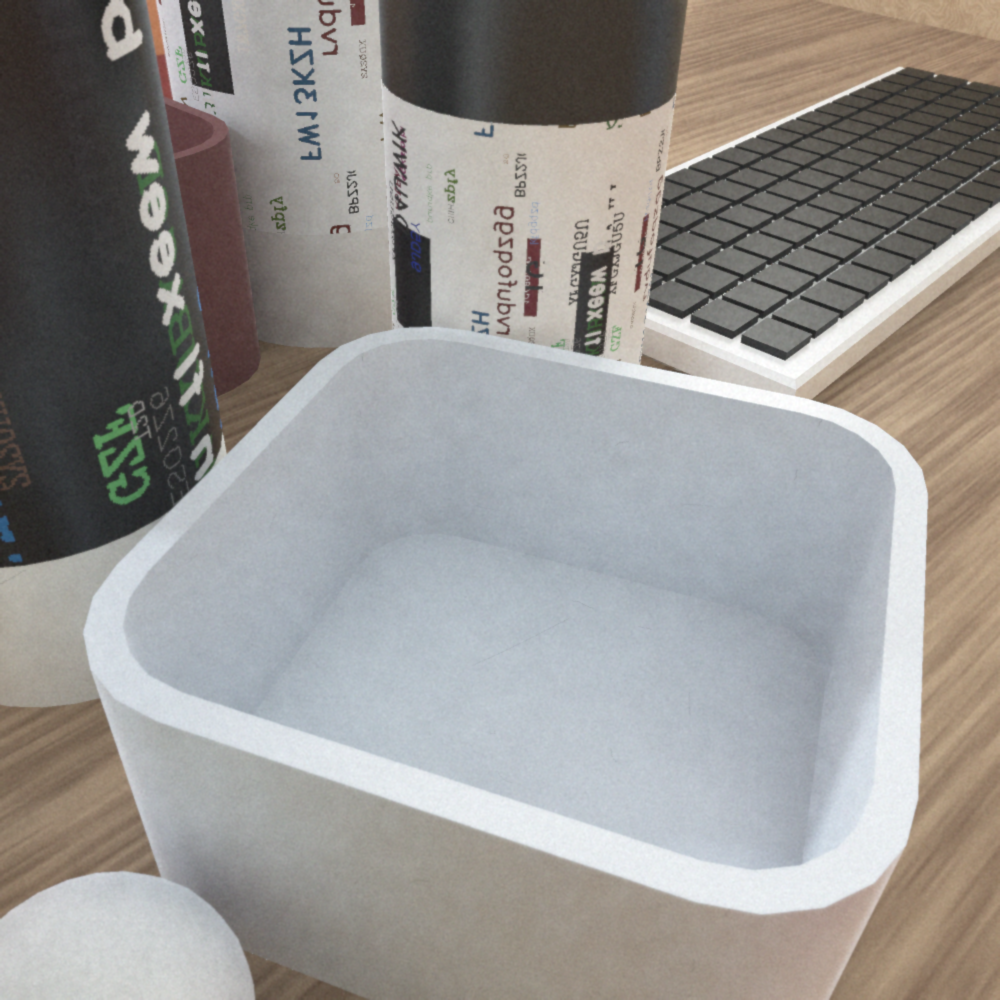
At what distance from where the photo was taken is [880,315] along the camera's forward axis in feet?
1.094

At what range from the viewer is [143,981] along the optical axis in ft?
0.418

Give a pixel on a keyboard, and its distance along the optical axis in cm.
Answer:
(824, 232), 37.8 cm

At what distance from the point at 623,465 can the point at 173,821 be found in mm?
120

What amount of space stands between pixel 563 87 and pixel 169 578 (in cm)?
11.6

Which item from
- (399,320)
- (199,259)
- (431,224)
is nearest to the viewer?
(431,224)

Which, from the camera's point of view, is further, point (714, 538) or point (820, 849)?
point (714, 538)

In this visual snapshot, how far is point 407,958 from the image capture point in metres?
0.152

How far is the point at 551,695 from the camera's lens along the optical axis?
0.703 ft

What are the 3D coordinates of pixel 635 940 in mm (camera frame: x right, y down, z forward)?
(17, 56, 127)

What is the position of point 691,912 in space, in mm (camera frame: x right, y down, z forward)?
(23, 49, 119)

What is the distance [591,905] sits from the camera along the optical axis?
0.125 metres

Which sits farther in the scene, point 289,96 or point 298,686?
point 289,96

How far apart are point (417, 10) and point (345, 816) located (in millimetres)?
147

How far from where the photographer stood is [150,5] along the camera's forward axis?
2.863 metres

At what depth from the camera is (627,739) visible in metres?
0.206

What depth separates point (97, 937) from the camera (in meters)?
0.130

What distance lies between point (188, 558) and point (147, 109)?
76 mm
